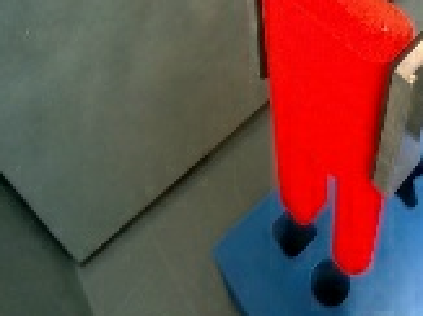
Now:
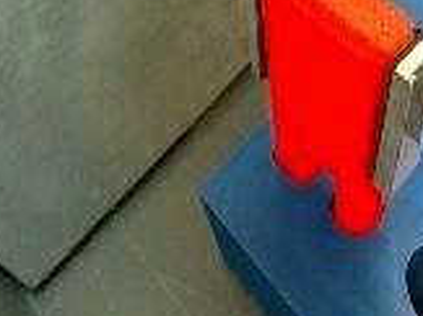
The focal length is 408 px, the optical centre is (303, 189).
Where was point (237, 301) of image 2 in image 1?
[228, 302]
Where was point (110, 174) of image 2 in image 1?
[143, 183]
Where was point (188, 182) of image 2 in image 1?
[202, 198]
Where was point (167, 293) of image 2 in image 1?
[177, 285]
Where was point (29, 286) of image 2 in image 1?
[78, 260]
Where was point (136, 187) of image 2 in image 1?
[162, 194]
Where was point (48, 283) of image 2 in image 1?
[90, 260]
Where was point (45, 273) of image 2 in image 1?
[89, 252]
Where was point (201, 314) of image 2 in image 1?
[200, 307]
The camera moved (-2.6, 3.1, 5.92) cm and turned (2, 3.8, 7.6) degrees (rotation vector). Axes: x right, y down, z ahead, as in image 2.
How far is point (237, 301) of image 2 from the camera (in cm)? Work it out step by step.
Match in image 1: (228, 302)
Lens distortion: small, but non-square pixels can throw off triangulation
Depth ≈ 21.3 cm
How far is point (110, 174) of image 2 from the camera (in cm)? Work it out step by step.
Match in image 1: (143, 183)
Lens distortion: small
With the camera's turn undone = (143, 183) rotated by (-2, -3.8, -7.6) degrees = (112, 221)
Parallax in y = 221 - 174 = 47 px
Pixels from centre = 221 - 189 = 32 px
Depth = (focal length · move down - pixels from centre · move ahead) / parallax = (408 · 3.1 - 32 · 5.92) / 47 = (1264.8 - 189.44) / 47 = 1075.36 / 47 = 22.9 cm
